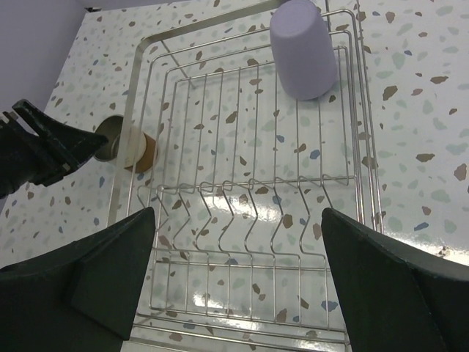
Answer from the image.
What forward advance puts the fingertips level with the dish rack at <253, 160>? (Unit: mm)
Close to 215 millimetres.
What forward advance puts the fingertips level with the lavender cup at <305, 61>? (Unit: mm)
Close to 236 millimetres.
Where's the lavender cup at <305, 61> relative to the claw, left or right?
Right, no doubt.
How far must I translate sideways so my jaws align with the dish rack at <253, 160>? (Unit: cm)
It comes to 2.0 centimetres to the right.
